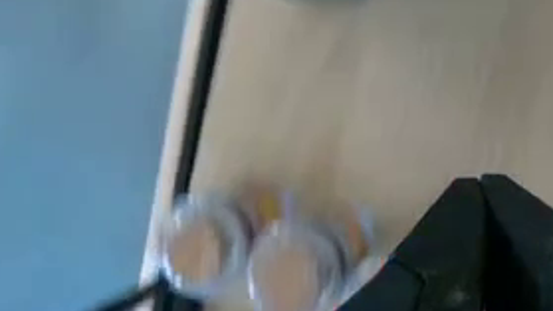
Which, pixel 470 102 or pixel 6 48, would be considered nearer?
pixel 470 102

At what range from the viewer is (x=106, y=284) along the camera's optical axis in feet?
4.796

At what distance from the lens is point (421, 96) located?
0.283m

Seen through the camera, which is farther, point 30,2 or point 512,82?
point 30,2

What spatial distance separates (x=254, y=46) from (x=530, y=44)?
130 mm

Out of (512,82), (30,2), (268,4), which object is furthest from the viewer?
(30,2)

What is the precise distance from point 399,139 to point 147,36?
3.713ft

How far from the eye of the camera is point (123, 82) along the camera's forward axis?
4.552ft

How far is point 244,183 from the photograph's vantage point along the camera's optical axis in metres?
0.319

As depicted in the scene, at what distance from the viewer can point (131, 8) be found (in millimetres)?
1361

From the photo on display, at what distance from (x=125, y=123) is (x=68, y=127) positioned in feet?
0.453

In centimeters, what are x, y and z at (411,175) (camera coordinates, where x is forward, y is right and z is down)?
(28.8, 6.1, 0.9)

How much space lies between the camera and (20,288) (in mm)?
1552

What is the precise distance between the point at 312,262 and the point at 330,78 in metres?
0.088

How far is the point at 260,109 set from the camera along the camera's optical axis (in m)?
0.316

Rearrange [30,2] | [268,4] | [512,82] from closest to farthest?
[512,82] < [268,4] < [30,2]

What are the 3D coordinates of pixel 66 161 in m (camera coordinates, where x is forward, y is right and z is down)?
(1.467, -0.424, 0.006)

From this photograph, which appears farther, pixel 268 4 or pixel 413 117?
pixel 268 4

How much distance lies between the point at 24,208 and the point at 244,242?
134.7 cm

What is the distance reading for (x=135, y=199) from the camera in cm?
140.8

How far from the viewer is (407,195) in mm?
290

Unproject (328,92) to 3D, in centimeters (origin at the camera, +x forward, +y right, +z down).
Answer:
(30.1, 2.5, -3.0)

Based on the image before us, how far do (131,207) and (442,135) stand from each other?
1.194 metres
